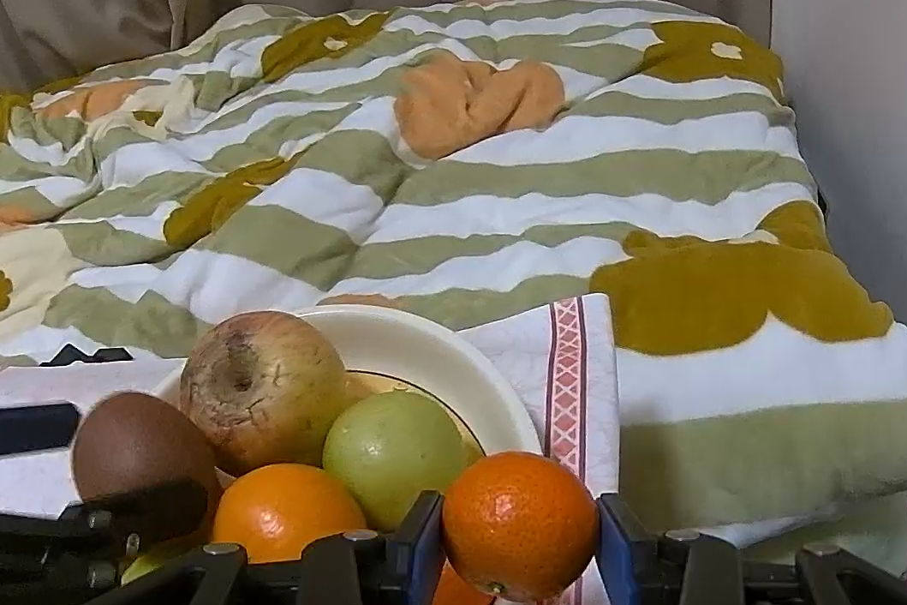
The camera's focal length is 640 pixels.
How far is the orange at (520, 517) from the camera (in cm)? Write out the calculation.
Real span: about 3.1 cm
Edges: (510, 598), (529, 454)
Span in the image = sqrt((529 - 510)^2 + (598 - 454)^2) = 145 px
Distance = focal length * real span / span in the image = 640 * 3.1 / 145 = 13.7 cm
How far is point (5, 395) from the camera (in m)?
0.328
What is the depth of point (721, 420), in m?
0.397
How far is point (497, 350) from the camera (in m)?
0.326
